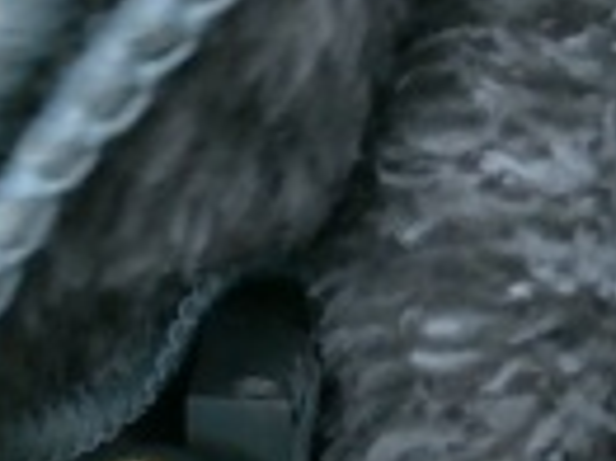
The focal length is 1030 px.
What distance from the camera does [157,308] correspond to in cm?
8.3

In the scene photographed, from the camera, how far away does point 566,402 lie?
7.1cm

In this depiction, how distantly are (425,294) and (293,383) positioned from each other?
0.012 meters

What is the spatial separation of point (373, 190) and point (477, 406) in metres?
0.018

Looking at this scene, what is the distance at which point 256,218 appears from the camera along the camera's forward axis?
8.1 cm

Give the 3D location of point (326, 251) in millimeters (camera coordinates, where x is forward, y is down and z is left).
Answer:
(82, 2, -2)

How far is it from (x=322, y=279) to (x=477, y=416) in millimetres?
17

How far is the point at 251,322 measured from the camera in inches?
3.21

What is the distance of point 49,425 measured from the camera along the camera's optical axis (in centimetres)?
8.3

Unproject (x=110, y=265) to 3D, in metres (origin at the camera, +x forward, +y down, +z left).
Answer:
(0.078, 0.003, 0.015)

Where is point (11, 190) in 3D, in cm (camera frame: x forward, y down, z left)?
(6.6, -0.3, 1.9)

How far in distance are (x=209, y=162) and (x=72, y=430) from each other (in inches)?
1.00

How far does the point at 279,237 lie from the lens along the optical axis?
0.084 metres

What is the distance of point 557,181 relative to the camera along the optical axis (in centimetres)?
7.1

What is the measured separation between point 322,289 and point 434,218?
13mm

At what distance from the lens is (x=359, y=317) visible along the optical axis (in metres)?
0.077

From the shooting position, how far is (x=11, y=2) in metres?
0.062
